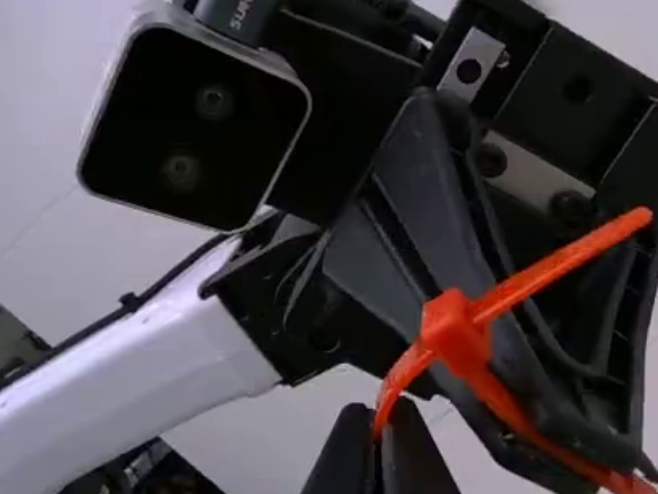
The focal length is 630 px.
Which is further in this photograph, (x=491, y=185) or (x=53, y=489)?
(x=53, y=489)

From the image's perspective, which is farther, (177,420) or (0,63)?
(0,63)

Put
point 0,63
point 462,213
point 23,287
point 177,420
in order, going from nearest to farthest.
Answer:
point 462,213, point 177,420, point 0,63, point 23,287

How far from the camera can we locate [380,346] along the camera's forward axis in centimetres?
17.1

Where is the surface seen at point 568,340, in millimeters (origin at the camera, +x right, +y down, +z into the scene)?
(39, 15, 102)

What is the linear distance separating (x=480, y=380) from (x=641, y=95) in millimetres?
92

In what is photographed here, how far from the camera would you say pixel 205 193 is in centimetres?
14.6

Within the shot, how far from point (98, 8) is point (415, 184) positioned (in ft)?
2.604

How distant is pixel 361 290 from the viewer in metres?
0.131

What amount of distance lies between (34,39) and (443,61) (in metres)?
0.791

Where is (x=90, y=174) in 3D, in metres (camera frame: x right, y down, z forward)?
(-0.051, -0.016, 0.138)

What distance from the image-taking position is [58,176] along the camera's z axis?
2.756 feet

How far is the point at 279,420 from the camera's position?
3.045ft

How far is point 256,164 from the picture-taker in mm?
146

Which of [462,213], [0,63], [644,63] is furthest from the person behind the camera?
[0,63]

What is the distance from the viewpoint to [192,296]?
272 millimetres

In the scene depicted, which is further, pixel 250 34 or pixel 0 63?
pixel 0 63

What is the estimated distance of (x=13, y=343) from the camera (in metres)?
1.791

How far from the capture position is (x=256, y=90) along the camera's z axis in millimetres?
138

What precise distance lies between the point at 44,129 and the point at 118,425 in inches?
24.90

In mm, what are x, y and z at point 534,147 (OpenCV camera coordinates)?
(48, -23, 141)

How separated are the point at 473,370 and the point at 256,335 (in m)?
0.184

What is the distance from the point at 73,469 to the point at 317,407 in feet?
2.075
